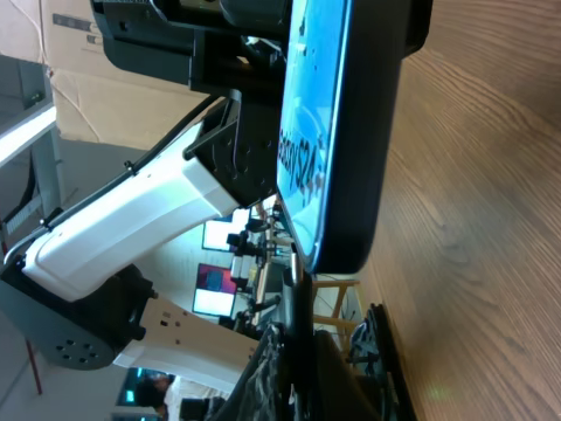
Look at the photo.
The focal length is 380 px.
the spot at (227, 248) distance from lens = 319 cm
the spot at (331, 21) distance from lens = 5 cm
the spot at (62, 377) distance from lens = 420 cm
the spot at (261, 382) distance from lens = 7 cm
the spot at (49, 152) distance from lens = 384 cm
the spot at (194, 41) distance from lens = 21 cm
